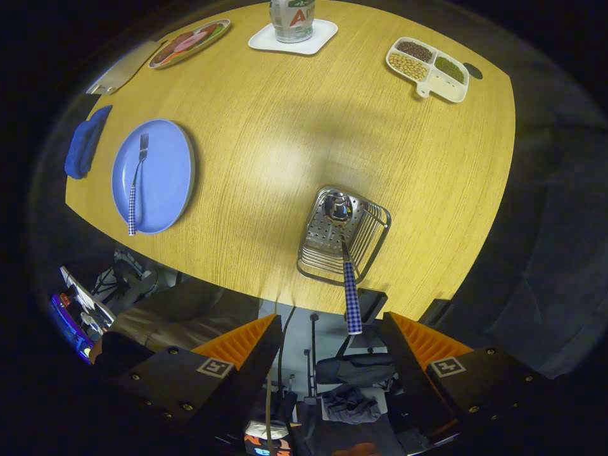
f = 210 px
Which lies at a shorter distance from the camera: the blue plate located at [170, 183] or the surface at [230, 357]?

The surface at [230, 357].

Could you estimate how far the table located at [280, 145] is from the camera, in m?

0.273 m.

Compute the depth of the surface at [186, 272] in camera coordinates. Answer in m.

0.334 m.

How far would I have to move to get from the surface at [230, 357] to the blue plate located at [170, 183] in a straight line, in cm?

31.2 cm.

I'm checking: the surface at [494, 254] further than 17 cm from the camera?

Yep.

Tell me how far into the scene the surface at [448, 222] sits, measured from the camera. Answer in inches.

11.8 in.

